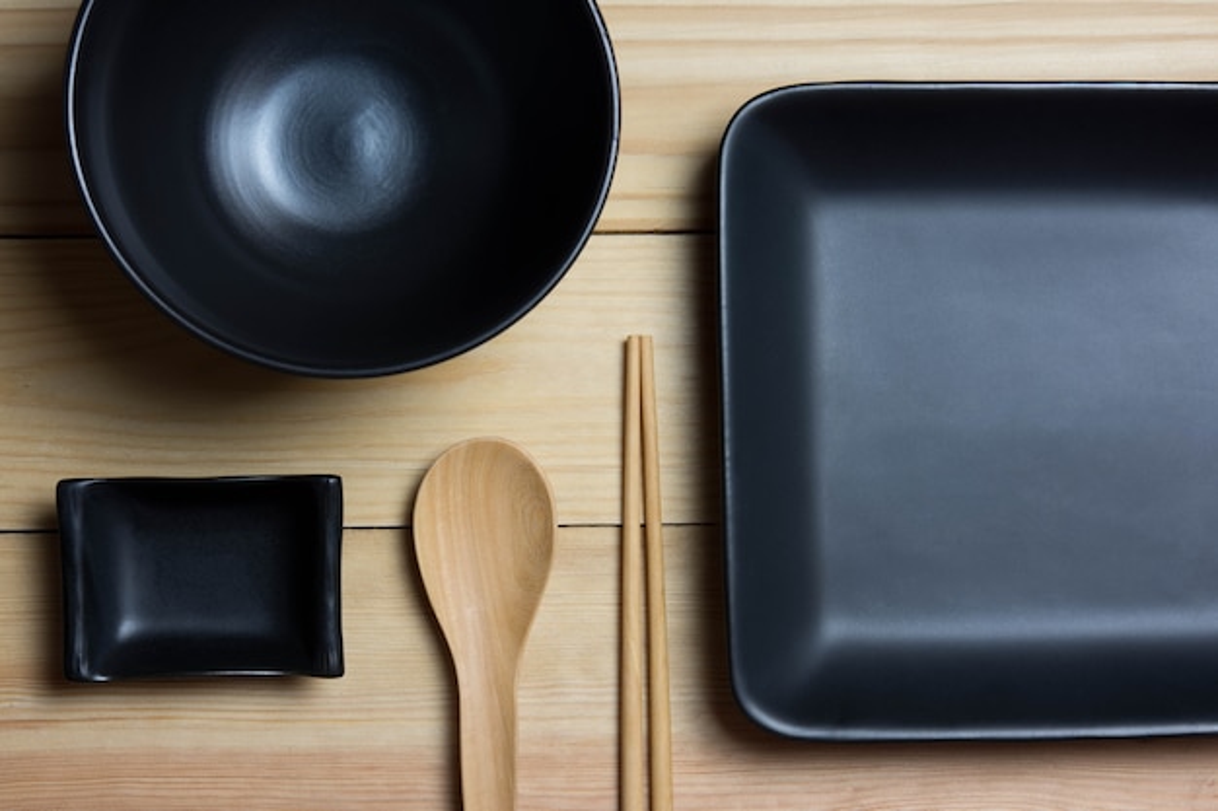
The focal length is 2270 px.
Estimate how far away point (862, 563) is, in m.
0.75
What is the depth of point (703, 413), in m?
0.75
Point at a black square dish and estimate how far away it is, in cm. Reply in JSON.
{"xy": [201, 576], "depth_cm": 74.0}
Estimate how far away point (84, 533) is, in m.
0.72
